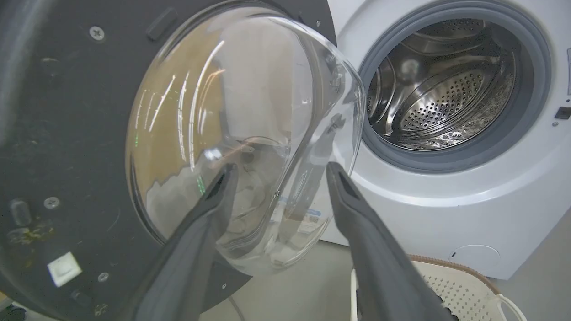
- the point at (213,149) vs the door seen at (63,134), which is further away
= point at (213,149)
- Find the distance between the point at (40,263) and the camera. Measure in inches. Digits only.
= 5.6
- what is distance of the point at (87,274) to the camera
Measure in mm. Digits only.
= 169
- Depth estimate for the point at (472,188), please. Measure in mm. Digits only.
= 493
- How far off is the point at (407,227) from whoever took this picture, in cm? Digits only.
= 58.3
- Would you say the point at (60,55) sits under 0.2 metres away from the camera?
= Yes.
